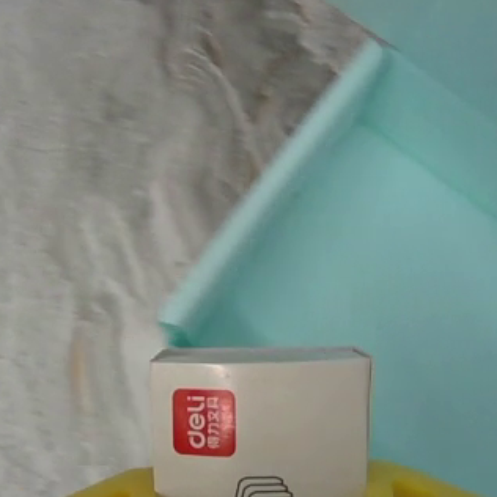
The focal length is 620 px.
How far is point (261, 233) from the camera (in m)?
0.198
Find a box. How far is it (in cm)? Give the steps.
Location: (258, 430)
Edge pixels: (158, 495), (364, 495)
Span in pixels = 364 - 158 = 206 px
Actual span ≈ 2.7 cm
Distance = focal length · actual span / span in pixels = 620 · 2.7 / 206 = 8.1 cm
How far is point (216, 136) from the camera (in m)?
0.208
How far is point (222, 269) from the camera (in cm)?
15.8
